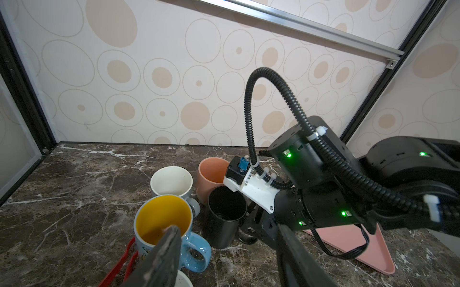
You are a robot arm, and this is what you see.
### In the camera's view, would moving the gripper a little to the right bring it sideways nearer to the handle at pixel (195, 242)?
A. no
B. yes
A

### Sweeping left in the camera image, does the gripper travel away from or toward the handle?
A. away from
B. toward
B

### Would the pale pink mug need a longer hook than the handle to pull it in to the camera?
A. yes
B. no
A

### Which of the handle or the pale pink mug survives longer if the picture is cropped downward from its top?
A. the handle
B. the pale pink mug
A

